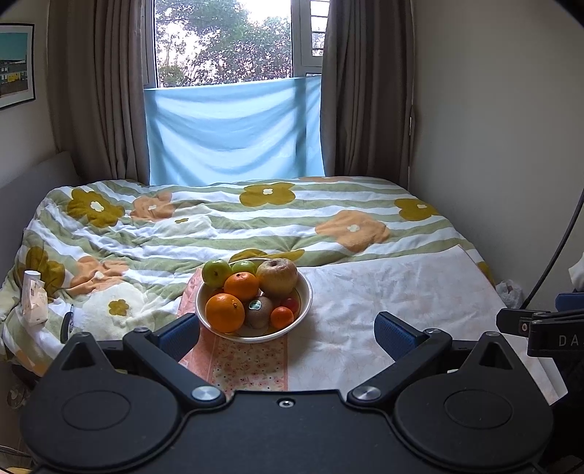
Prompt: Guess how far the bowl at (x=306, y=292) is from the lens. Use inches.
Response: approximately 18 inches

Prompt: Guess how far point (x=141, y=115) is from the lens. Use inches.
Response: approximately 51 inches

Prompt: Guess how far point (x=430, y=284) is from the lens. Use inches.
Response: approximately 20 inches

Prompt: Guess how far point (x=104, y=233) is from the lens. Use inches.
Response: approximately 39 inches

Prompt: Guess how far point (x=412, y=392) is from the lens. Use inches.
Response: approximately 2 inches

Prompt: Guess how far point (x=291, y=299) is from the lens. Use inches.
Response: approximately 17 inches

